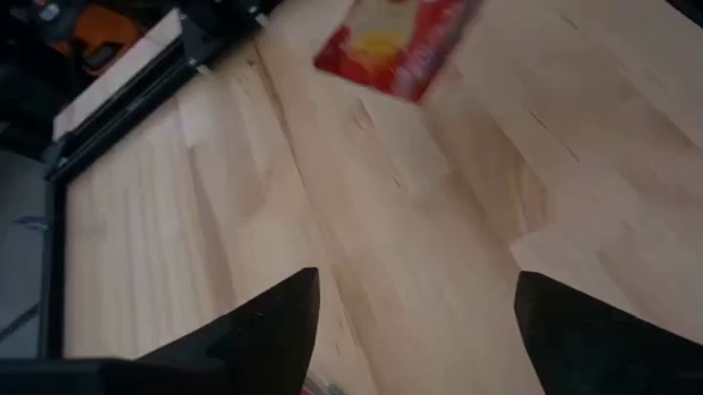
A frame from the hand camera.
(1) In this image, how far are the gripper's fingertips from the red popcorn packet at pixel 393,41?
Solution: 17.5cm.
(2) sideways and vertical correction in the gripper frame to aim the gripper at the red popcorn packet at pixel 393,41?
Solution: 0.8cm left, 7.7cm up.
